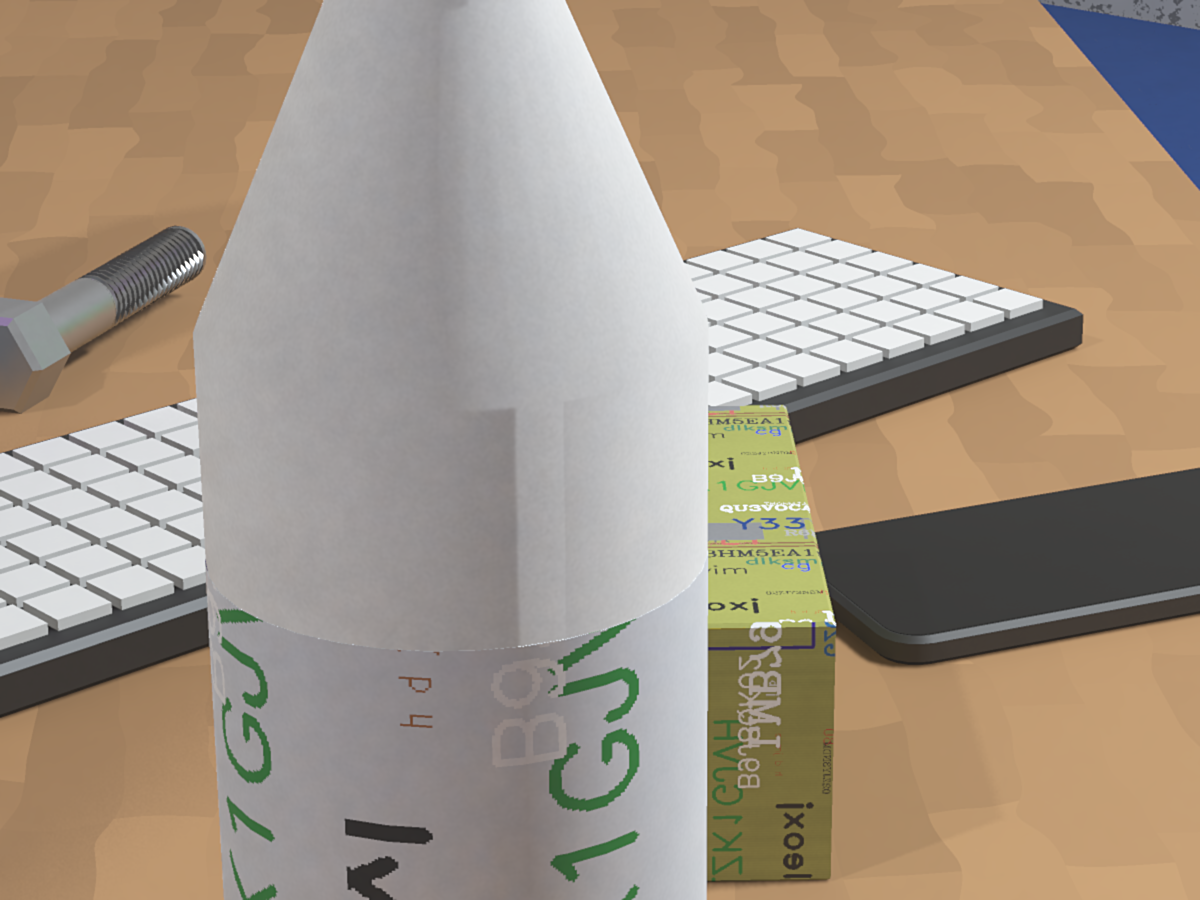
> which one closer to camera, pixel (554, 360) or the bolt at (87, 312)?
Pixel (554, 360)
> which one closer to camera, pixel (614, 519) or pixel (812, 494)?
Pixel (614, 519)
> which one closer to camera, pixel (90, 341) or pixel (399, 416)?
Pixel (399, 416)
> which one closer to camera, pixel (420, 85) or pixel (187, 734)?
Pixel (420, 85)
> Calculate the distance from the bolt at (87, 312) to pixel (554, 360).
Approx. 59.6 centimeters
